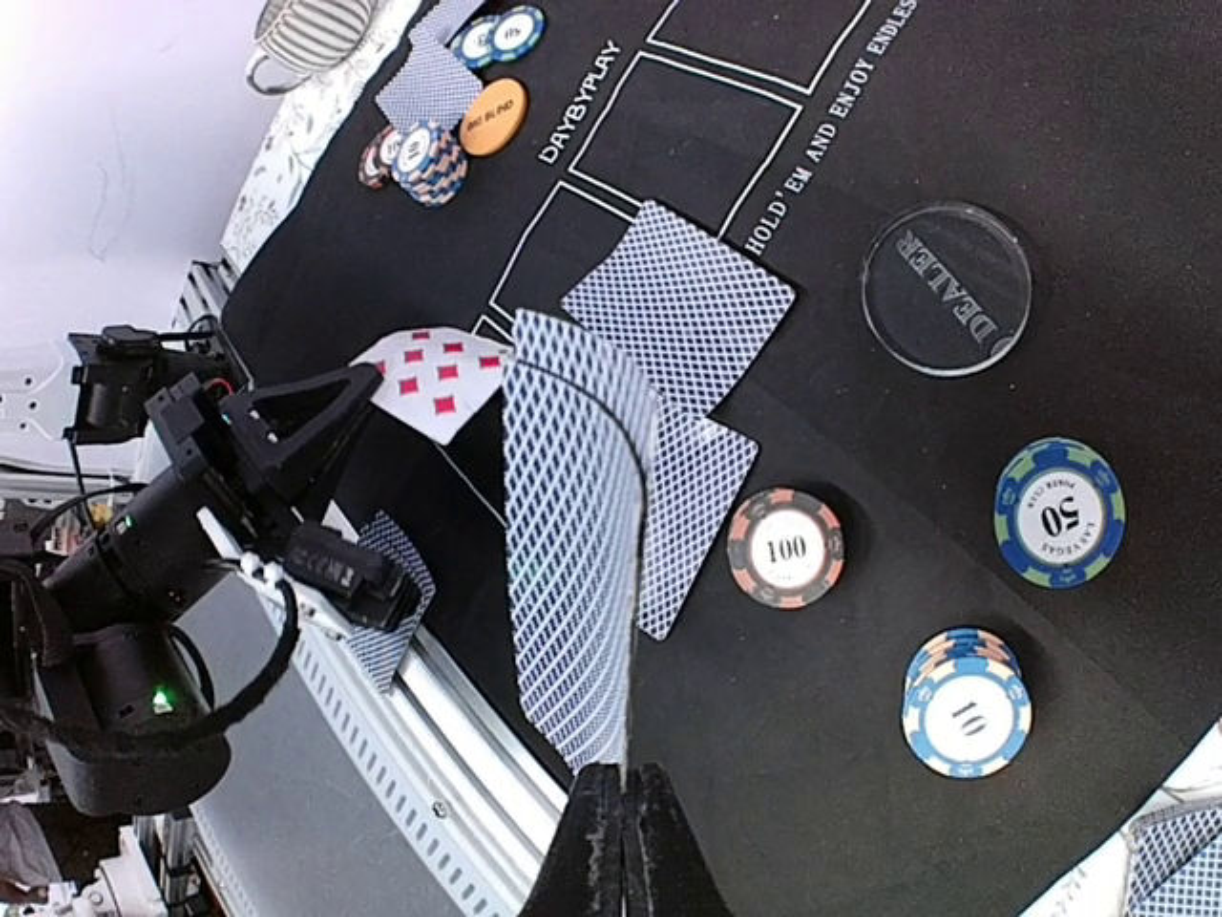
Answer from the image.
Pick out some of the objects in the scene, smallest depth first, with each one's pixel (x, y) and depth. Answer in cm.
- green blue poker chip: [1060, 509]; 15.2 cm
- green blue poker chip: [969, 717]; 16.6 cm
- black poker mat: [795, 128]; 23.1 cm
- green blue poker chip: [518, 31]; 32.0 cm
- orange big blind button: [497, 113]; 32.4 cm
- green blue poker chip: [472, 46]; 33.8 cm

